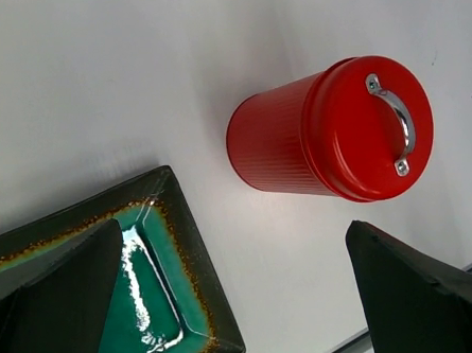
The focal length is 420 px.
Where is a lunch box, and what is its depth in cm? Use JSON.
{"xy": [326, 136], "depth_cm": 27.9}
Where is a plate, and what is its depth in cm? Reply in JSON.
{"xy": [151, 312], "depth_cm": 37.8}
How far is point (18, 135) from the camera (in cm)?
33.6
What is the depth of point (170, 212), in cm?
37.6
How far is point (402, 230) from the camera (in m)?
0.533
